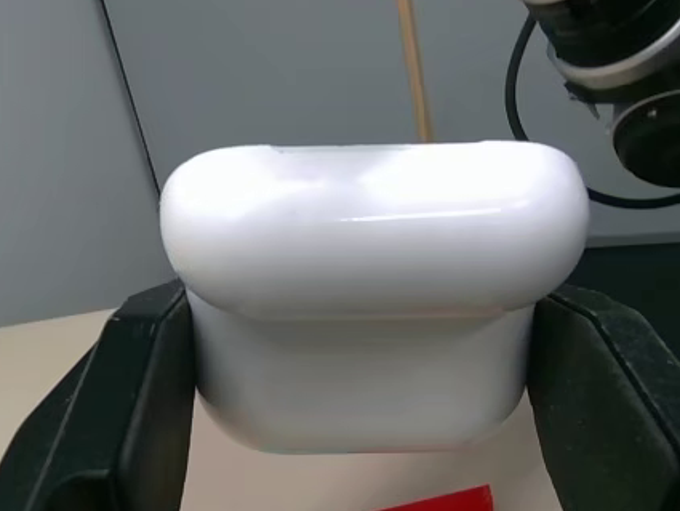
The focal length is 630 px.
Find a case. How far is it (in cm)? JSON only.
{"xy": [373, 295], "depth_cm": 7.4}
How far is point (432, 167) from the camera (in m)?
0.07
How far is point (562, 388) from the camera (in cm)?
8.3
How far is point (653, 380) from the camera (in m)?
0.07
